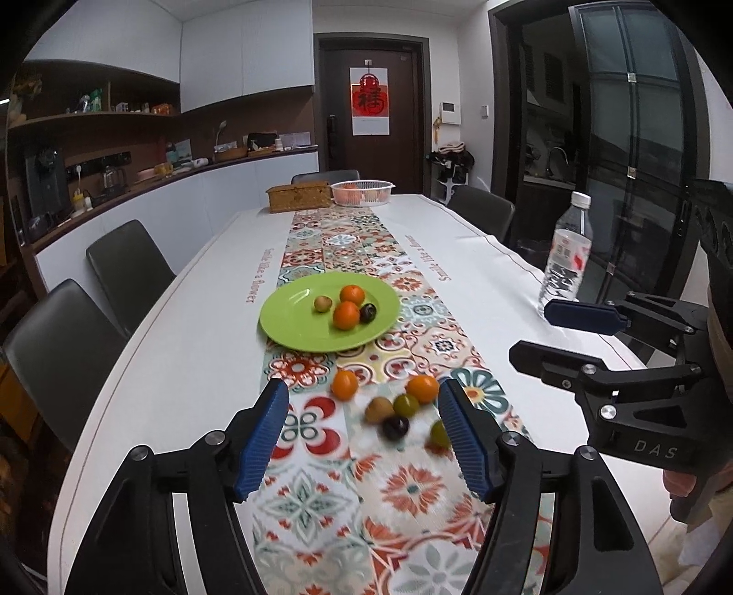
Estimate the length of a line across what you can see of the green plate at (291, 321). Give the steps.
True span ≈ 21.5 cm
Edges: (260, 318), (399, 305)
Span in the image = √((399 - 260)² + (318 - 305)²) = 140 px
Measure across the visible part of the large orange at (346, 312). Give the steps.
True span ≈ 4.1 cm
Edges: (346, 301), (346, 330)
Span in the image = 330 - 301 = 29 px
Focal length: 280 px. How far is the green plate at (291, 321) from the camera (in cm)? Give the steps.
Depth = focal length · true span / span in the image = 280 · 21.5 / 140 = 43.0 cm
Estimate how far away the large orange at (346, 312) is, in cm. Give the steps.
Depth = focal length · true span / span in the image = 280 · 4.1 / 29 = 39.6 cm
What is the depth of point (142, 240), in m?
0.889
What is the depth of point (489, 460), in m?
0.070
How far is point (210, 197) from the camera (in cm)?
175.8
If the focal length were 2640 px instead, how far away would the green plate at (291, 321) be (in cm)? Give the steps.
Depth = focal length · true span / span in the image = 2640 · 21.5 / 140 = 405.4 cm
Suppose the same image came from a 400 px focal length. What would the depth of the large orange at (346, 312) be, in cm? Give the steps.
Depth = focal length · true span / span in the image = 400 · 4.1 / 29 = 56.6 cm
